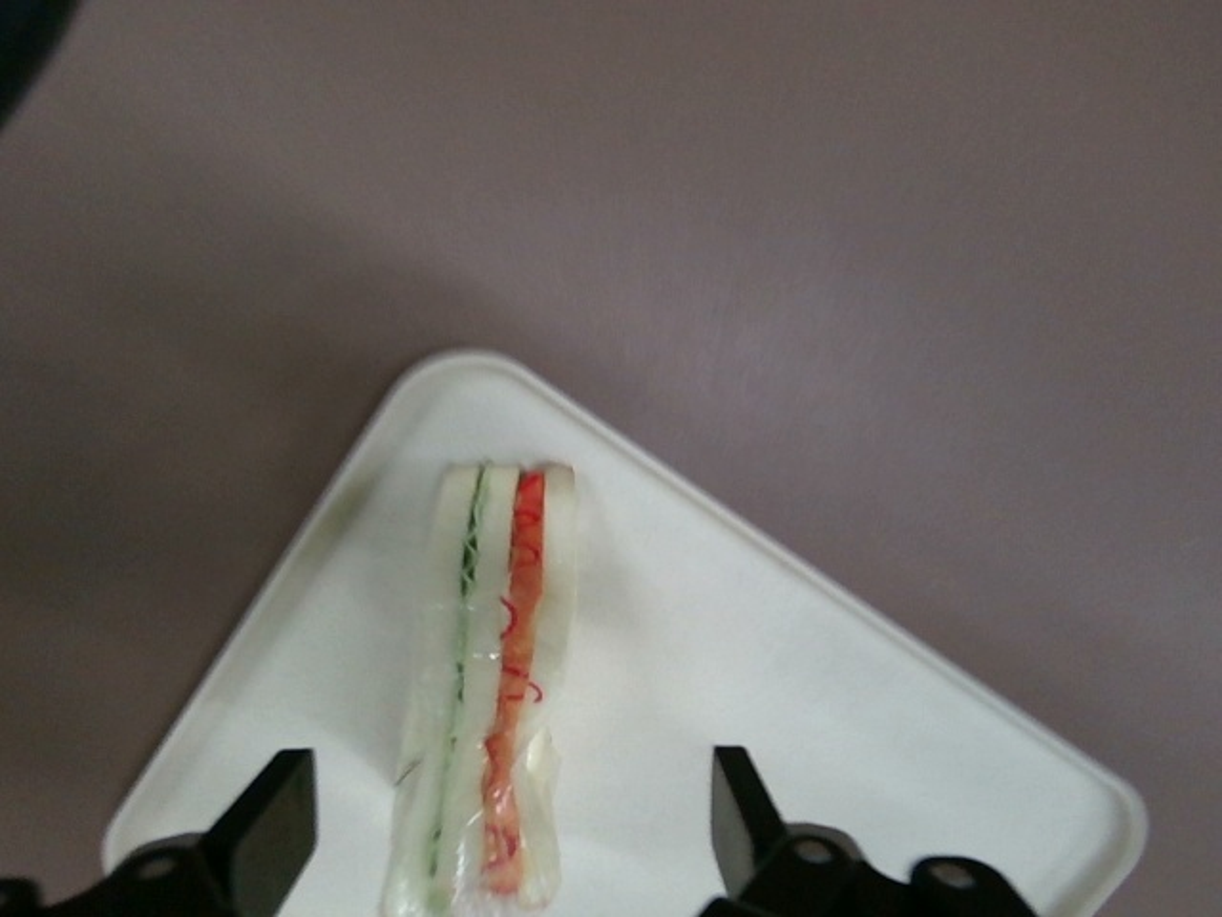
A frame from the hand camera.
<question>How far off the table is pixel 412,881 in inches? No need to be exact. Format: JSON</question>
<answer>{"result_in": 3}</answer>
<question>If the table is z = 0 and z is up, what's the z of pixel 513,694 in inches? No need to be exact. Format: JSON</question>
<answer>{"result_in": 2}</answer>
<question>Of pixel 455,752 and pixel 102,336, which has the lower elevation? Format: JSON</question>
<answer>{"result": "pixel 102,336"}</answer>
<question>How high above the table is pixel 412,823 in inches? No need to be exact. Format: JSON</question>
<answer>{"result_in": 3}</answer>
